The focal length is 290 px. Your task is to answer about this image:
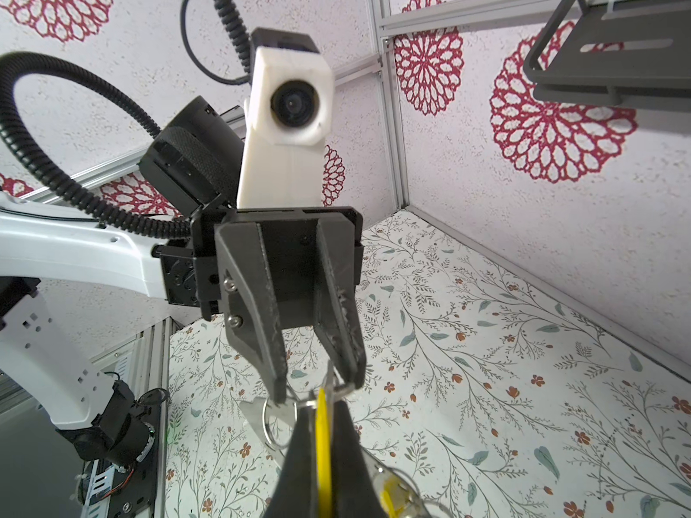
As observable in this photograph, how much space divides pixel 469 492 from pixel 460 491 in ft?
0.04

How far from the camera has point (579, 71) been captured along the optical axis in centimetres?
30.8

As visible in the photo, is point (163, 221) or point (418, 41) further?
point (418, 41)

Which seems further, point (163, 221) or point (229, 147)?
point (229, 147)

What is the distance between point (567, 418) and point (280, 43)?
0.51 meters

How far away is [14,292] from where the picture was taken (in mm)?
291

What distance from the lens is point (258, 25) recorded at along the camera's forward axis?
1.803 ft

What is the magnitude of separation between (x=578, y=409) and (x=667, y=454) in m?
0.08

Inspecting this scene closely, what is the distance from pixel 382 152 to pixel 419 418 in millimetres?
622

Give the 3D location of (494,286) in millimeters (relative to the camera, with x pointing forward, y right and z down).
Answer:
(584, 285, 49)

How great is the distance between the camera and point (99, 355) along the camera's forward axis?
0.70 metres

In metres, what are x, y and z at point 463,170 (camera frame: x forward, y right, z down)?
(0.649, 0.253, -0.182)

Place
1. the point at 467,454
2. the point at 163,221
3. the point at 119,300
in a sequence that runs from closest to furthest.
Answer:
the point at 163,221
the point at 467,454
the point at 119,300

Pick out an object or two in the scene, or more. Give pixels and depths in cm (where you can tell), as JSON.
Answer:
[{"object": "keyring", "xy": [267, 430]}, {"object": "yellow key", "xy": [323, 431], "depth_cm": 7.4}]

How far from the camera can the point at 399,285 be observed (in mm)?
642

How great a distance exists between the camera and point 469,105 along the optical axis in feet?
1.85

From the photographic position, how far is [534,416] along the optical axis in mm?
414

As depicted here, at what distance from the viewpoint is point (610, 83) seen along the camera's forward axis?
0.920 feet
